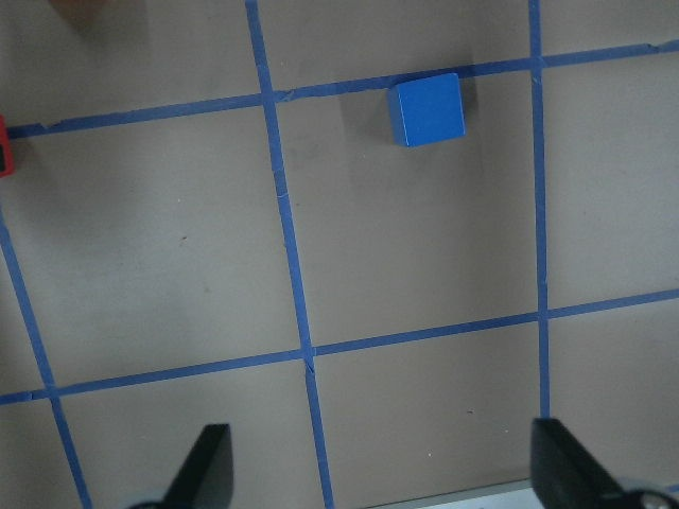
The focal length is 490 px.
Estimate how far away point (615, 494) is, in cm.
10.8
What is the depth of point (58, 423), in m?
0.48
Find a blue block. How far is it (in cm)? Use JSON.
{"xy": [425, 106], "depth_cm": 39.2}
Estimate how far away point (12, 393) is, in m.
0.47
